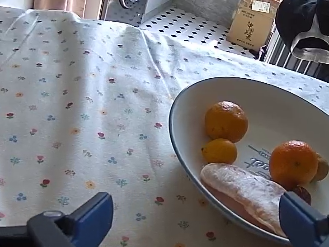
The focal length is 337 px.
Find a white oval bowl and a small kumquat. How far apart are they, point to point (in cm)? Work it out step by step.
White oval bowl: pixel (284, 117), depth ≈ 35.8 cm
Small kumquat: pixel (219, 151), depth ≈ 27.5 cm
Offset across the image ≈ 8.1 cm
Depth offset = 35.8 - 27.5 = 8.3 cm
Straight-line distance = √(offset across the image² + depth offset²) = √(8.1² + 8.3²) = 11.6 cm
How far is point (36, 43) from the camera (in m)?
0.365
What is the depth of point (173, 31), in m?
2.351
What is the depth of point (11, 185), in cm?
21.1
